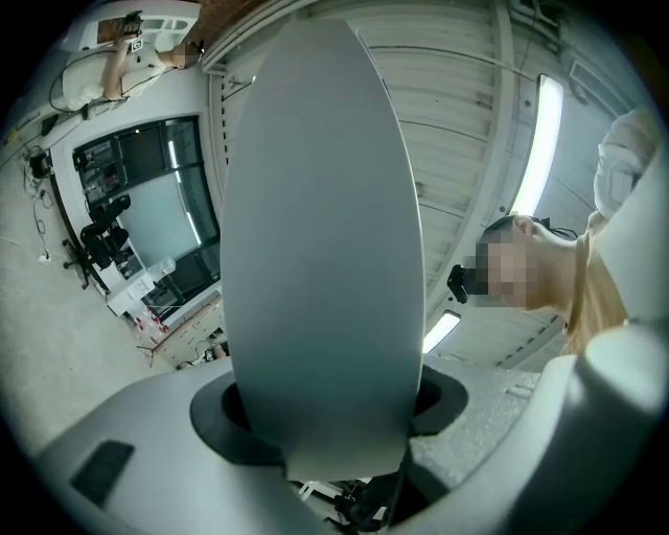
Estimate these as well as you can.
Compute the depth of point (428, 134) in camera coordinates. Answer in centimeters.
121.9
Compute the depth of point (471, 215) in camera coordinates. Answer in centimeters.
128.4
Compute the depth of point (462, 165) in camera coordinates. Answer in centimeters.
121.9
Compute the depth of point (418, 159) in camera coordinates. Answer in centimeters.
142.6
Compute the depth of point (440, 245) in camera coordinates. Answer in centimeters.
181.0
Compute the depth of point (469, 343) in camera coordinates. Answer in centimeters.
225.7
